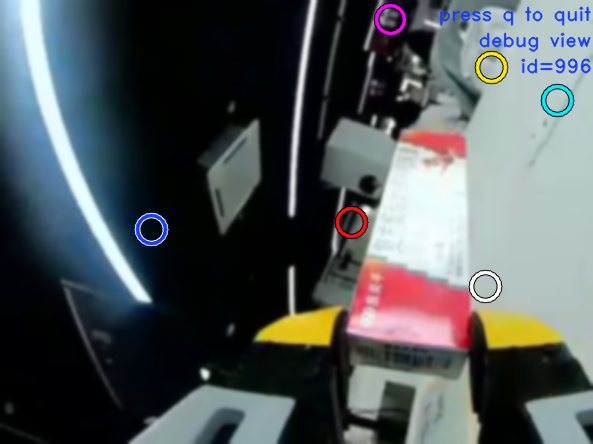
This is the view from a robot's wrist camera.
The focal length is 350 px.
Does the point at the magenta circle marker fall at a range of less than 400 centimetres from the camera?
Yes
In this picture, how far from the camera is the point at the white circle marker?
44.2 centimetres
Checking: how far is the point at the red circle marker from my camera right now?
541.8 centimetres
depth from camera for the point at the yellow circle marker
82.2 centimetres
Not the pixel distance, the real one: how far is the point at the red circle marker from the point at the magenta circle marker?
322.1 centimetres
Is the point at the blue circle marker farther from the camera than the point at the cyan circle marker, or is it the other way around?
The point at the blue circle marker
